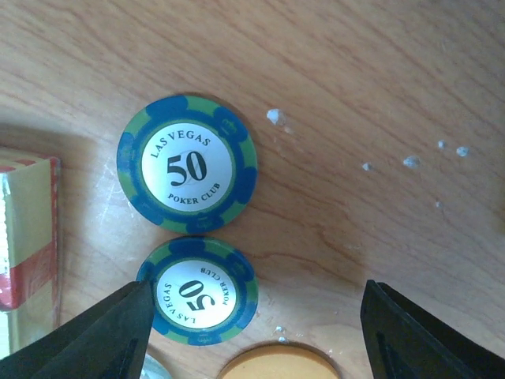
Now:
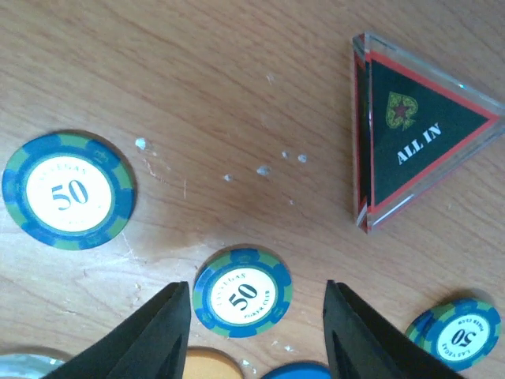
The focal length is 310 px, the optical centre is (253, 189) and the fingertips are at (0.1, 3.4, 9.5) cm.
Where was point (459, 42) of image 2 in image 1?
out of view
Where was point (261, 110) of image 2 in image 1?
[423, 86]
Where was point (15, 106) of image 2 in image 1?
[143, 62]
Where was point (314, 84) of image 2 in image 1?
[496, 58]
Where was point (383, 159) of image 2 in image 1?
out of view
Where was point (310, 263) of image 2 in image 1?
[445, 282]
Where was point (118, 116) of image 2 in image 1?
[253, 81]
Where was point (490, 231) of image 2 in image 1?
out of view
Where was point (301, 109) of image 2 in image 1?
[474, 89]
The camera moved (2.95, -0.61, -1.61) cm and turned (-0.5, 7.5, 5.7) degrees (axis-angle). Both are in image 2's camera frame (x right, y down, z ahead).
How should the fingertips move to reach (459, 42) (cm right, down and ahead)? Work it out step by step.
In image 1: out of view, so can't triangulate
Depth by eye: about 10.8 cm
Right of the camera = (x - centre x) * depth / focal length = (459 - 253) * 10.8 / 310 = 7.2 cm
Down from the camera = (y - centre y) * depth / focal length = (42 - 189) * 10.8 / 310 = -5.1 cm
From the fingertips = (right, down, depth) - fingertips = (7.2, -5.1, 10.8) - (0.1, 3.4, 9.5) = (7.1, -8.5, 1.3) cm
Between the fingers? no
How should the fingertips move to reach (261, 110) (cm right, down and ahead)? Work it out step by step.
In image 1: (423, 86)
Lens distortion: small
Corrected for the turn = (423, 86) rotated by (0.5, -7.5, -5.7) degrees = (364, 75)
Shift in x = 364 - 261 = 103 px
Pixels from centre = 364 - 253 = 111 px
Depth = (focal length * move right - pixels from centre * move ahead) / shift = (310 * 2.95 - 111 * (-1.61)) / 103 = (914.5 - (-178.71)) / 103 = 1093.21 / 103 = 10.6 cm
Right of the camera = (x - centre x) * depth / focal length = (261 - 253) * 10.6 / 310 = 0.3 cm
Down from the camera = (y - centre y) * depth / focal length = (110 - 189) * 10.6 / 310 = -2.7 cm
From the fingertips = (right, down, depth) - fingertips = (0.3, -2.7, 10.6) - (0.1, 3.4, 9.5) = (0.2, -6.1, 1.1) cm
Between the fingers? no
